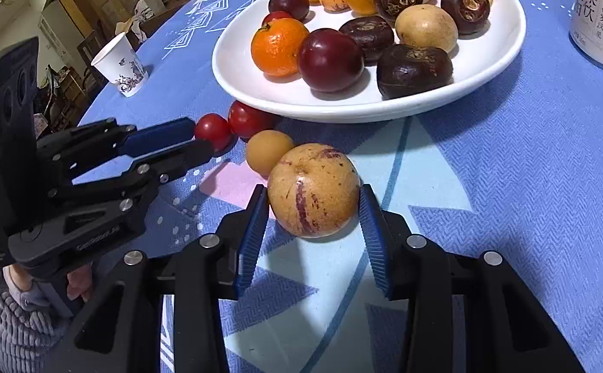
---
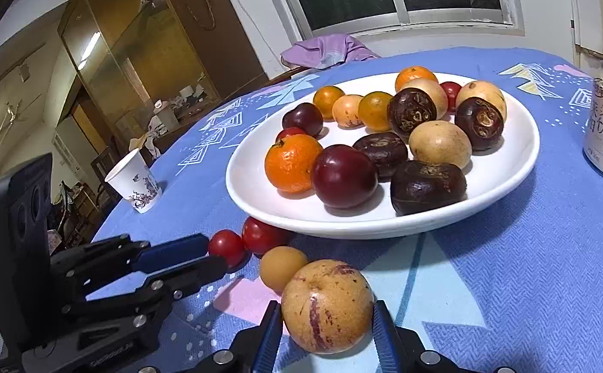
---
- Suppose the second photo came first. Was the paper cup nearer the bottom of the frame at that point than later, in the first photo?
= yes
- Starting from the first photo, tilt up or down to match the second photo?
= up
